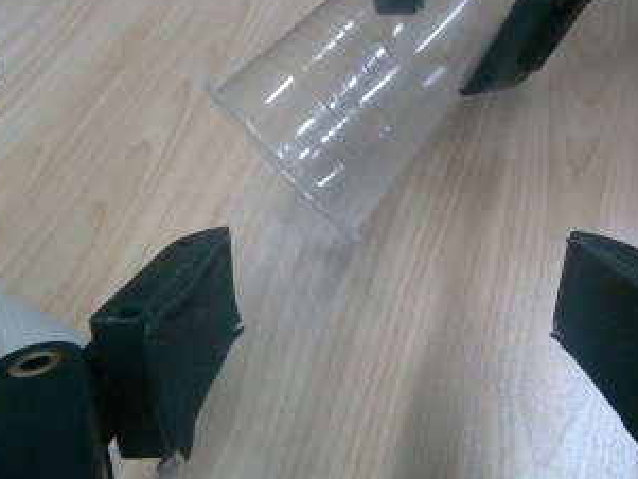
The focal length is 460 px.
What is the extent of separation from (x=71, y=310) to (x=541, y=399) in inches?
7.82

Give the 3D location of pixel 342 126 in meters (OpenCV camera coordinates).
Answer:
(0.008, -0.037, 0.149)

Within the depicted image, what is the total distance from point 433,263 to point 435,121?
0.061 metres

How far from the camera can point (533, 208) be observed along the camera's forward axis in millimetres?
196

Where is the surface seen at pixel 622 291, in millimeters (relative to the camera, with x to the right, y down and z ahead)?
(52, 9, 75)

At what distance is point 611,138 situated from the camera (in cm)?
20.8

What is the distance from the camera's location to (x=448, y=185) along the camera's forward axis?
0.210 m

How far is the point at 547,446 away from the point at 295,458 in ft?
0.284

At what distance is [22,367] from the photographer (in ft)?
0.225

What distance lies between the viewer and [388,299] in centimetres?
18.6

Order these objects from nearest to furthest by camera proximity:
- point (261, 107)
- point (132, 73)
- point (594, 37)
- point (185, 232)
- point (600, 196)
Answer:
point (261, 107) < point (600, 196) < point (185, 232) < point (594, 37) < point (132, 73)

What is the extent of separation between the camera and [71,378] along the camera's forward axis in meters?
0.065

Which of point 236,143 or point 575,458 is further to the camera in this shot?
point 236,143

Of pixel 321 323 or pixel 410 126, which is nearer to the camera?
pixel 410 126

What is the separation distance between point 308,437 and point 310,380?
20 millimetres

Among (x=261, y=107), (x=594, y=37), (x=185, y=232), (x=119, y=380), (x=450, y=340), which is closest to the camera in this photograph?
(x=119, y=380)

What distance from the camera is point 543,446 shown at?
0.148 metres

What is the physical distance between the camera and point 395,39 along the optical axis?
15.3 centimetres

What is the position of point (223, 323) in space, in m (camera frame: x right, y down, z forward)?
(-0.019, 0.017, 0.094)

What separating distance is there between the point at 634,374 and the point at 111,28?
0.366 m

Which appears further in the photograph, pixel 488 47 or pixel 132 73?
pixel 132 73

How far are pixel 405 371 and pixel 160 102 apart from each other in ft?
0.694

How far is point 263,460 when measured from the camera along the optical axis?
16.4 cm
